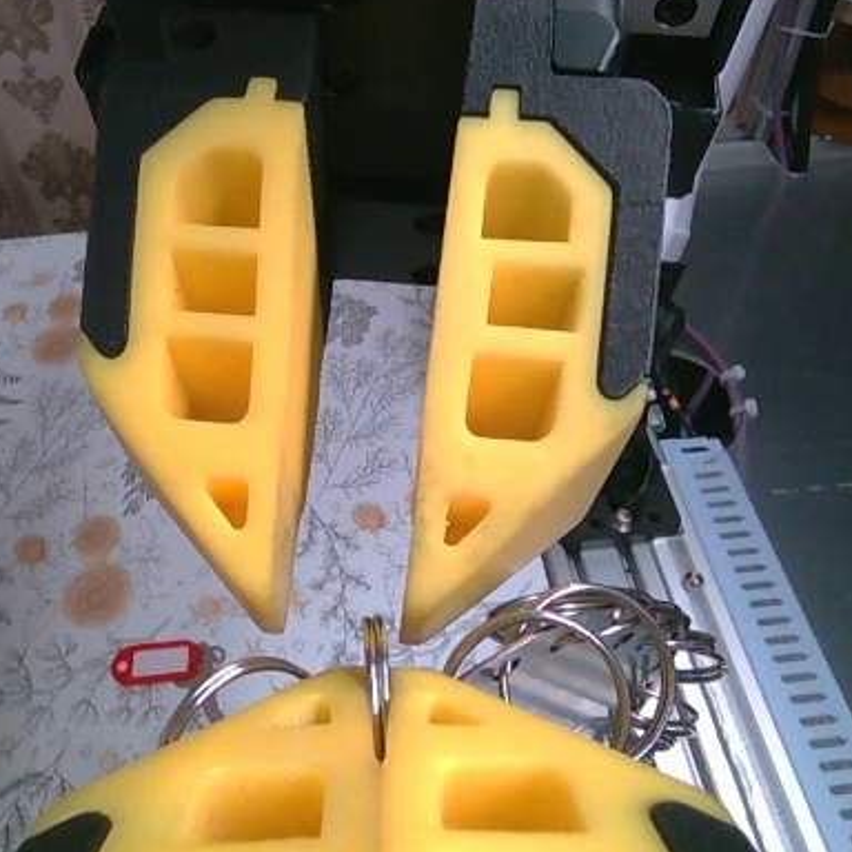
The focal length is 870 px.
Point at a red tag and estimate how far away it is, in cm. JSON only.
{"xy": [145, 662], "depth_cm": 46.3}
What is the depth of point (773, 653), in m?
0.453
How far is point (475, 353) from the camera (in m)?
0.102
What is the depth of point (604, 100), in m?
0.108
